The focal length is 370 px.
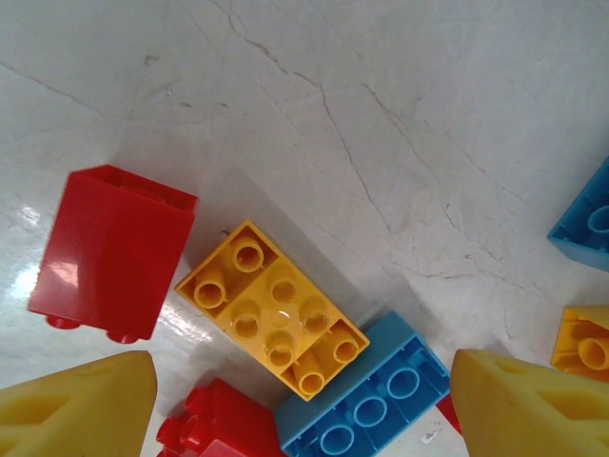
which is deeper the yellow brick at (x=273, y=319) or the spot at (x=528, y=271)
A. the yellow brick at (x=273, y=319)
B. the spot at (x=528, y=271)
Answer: B.
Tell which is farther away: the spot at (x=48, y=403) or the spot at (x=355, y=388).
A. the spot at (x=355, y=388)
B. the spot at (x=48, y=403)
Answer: A.
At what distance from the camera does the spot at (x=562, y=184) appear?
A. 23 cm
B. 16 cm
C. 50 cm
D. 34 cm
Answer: B.
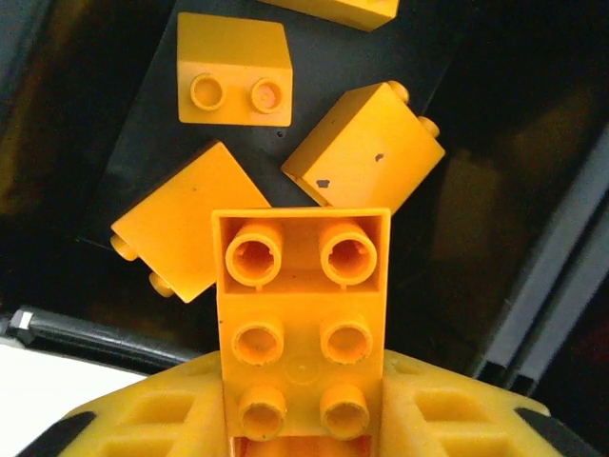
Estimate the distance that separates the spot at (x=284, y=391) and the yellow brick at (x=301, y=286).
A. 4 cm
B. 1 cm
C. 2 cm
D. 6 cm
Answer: C.
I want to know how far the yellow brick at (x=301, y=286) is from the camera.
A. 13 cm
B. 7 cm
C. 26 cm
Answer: B.
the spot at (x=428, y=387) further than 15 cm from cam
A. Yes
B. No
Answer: B.
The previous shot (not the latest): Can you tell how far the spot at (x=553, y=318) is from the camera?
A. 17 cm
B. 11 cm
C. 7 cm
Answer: A.
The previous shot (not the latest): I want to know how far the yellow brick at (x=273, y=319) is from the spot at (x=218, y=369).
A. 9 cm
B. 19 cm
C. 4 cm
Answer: C.
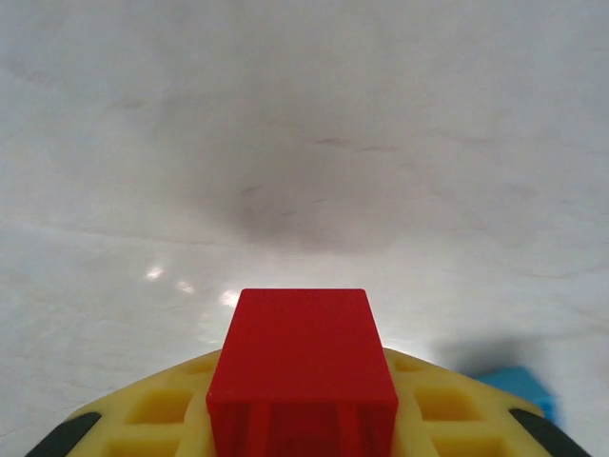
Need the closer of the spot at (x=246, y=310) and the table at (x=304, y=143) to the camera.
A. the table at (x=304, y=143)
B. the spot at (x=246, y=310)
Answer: B.
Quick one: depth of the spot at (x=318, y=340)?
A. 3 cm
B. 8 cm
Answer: B.
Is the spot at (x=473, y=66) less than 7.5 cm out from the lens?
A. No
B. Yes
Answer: A.
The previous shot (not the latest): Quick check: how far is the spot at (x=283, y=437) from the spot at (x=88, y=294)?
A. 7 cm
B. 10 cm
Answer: A.
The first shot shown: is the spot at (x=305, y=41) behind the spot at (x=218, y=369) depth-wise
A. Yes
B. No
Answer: B.
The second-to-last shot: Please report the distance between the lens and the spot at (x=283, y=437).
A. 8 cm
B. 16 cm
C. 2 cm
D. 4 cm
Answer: A.
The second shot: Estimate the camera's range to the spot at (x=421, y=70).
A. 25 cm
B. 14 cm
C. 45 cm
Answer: B.
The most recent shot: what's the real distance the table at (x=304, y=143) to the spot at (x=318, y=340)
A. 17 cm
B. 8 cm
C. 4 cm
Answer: B.
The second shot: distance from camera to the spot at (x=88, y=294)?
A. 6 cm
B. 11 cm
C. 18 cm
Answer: B.
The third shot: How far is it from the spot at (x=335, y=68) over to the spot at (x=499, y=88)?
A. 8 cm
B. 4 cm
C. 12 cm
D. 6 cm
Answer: D.
